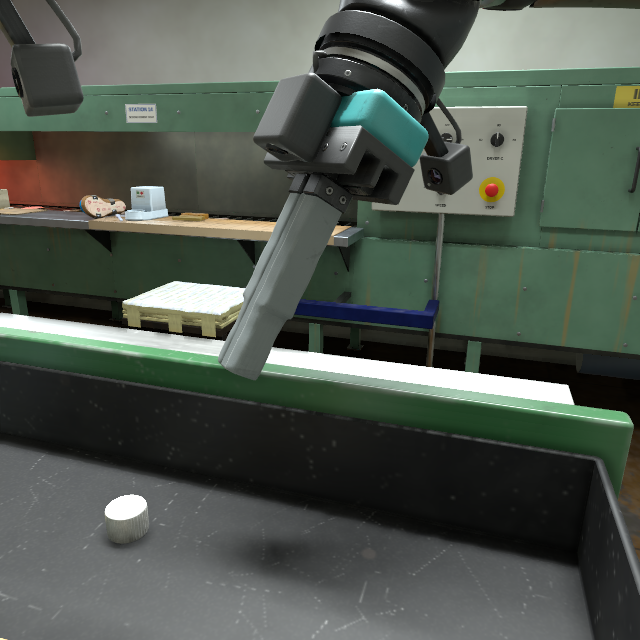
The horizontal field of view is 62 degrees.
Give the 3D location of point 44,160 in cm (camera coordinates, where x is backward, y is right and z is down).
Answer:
(-327.5, -170.7, -98.8)

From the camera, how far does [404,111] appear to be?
0.24m

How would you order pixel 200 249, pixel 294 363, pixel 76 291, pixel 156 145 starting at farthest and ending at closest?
pixel 156 145, pixel 76 291, pixel 200 249, pixel 294 363

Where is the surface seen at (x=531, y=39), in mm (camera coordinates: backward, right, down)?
(-2430, 972, -1290)

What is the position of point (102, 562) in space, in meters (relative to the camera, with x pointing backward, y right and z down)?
(-0.276, -0.114, 0.127)

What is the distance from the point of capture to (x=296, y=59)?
2.77m

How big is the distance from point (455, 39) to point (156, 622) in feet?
1.03

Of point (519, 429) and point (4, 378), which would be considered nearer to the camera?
point (519, 429)

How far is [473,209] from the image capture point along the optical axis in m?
1.77

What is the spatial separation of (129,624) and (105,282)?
7.845ft

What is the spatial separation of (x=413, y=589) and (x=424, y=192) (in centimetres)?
167.2

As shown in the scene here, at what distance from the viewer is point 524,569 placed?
0.28 meters

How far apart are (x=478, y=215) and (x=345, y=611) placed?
71.16 inches

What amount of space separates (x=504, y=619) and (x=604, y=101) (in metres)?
1.85

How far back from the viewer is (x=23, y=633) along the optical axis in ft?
0.77

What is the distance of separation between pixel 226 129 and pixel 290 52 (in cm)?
93.5

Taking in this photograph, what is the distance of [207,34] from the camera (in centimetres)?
286.9

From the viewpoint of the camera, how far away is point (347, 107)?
0.813 ft

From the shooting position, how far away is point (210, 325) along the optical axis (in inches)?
64.77

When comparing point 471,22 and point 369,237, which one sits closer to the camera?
point 471,22

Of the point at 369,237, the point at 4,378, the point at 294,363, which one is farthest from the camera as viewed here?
the point at 369,237

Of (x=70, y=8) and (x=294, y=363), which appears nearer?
(x=294, y=363)

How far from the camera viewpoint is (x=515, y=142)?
1676mm
